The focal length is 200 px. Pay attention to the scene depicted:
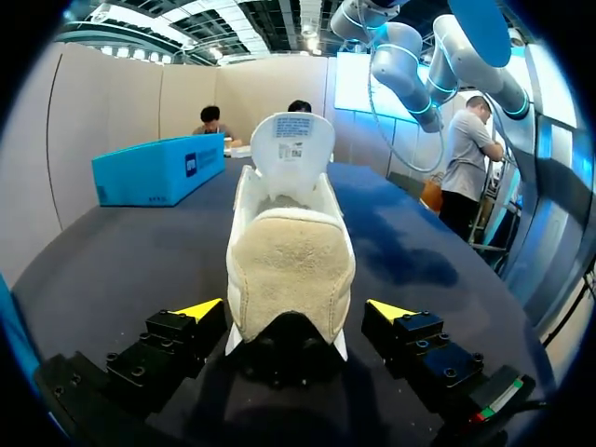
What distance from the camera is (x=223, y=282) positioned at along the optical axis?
0.654 ft

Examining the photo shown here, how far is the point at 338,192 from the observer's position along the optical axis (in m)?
0.52

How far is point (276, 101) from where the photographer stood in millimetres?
1924

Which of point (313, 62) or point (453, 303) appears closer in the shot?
point (453, 303)

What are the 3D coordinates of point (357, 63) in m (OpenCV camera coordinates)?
(0.590, -1.586, 1.342)

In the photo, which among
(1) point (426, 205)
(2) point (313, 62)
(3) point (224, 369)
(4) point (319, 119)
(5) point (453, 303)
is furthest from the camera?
(2) point (313, 62)

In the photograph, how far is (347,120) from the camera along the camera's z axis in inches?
70.64

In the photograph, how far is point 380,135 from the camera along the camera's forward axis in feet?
5.84

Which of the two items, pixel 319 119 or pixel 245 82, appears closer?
pixel 319 119

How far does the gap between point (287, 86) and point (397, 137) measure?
134.0cm

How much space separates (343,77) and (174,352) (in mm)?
2139

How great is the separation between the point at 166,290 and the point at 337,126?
2.10 m

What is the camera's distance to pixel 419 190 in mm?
1286

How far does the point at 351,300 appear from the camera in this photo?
190 mm

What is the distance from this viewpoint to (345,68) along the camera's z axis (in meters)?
1.42

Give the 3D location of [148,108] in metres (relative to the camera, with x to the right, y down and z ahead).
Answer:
(-1.669, -1.352, 1.443)

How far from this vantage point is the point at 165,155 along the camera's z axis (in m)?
0.31

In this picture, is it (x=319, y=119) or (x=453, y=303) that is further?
(x=453, y=303)

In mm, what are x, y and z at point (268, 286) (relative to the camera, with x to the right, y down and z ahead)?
(-12, 27, 86)

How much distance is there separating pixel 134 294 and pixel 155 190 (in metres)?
0.27

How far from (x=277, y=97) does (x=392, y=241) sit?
2.23 meters

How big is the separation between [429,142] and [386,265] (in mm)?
1996

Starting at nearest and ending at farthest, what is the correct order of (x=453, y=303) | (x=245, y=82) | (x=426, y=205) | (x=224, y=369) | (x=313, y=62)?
(x=224, y=369), (x=453, y=303), (x=426, y=205), (x=313, y=62), (x=245, y=82)
